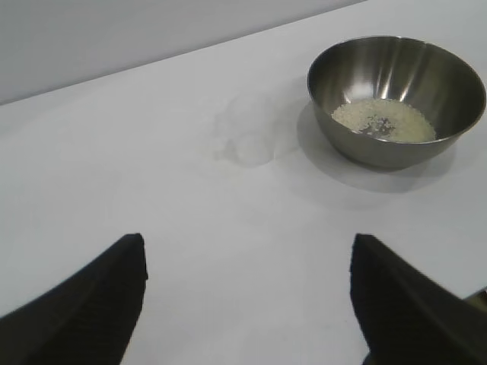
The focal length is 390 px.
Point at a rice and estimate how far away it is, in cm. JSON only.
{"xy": [388, 119], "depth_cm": 56.4}
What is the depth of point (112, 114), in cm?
60.2
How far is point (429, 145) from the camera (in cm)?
42.6
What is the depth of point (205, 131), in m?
0.571
